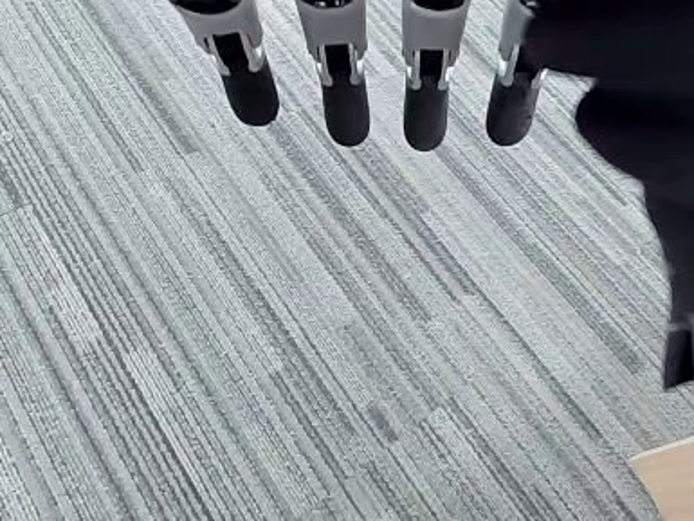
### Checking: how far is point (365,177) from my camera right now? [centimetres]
Point (365,177) sits about 78.1 cm away.

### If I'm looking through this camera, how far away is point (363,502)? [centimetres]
57.8 cm, roughly.

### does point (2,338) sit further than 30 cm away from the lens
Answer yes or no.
Yes

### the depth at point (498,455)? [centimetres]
That's 61.9 cm.

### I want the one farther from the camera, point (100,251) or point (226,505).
Point (100,251), by depth.

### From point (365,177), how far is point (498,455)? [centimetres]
My estimate is 40.6 cm.

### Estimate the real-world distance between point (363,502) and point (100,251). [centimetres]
It comes to 40.3 cm.

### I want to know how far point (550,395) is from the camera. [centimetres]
Looks like 66.1 cm.

